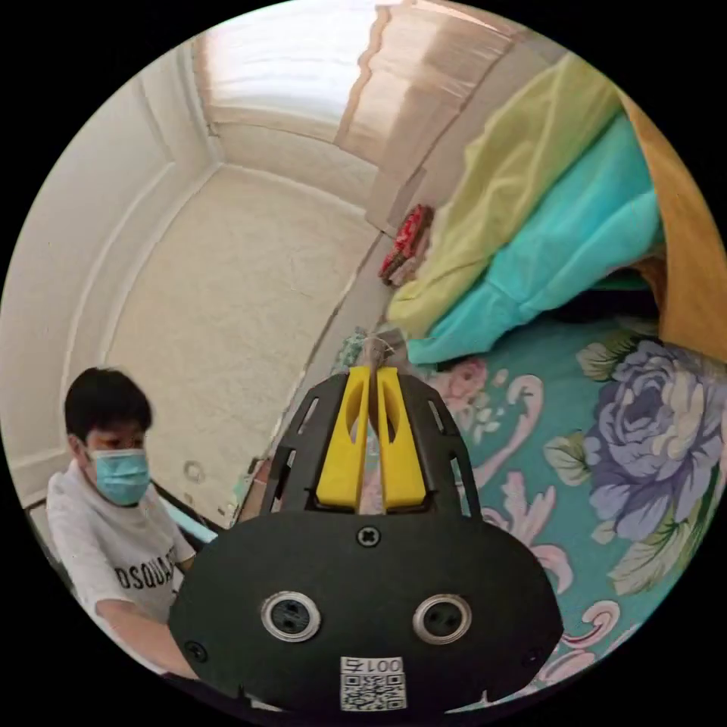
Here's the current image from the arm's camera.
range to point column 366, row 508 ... 38.3 cm.
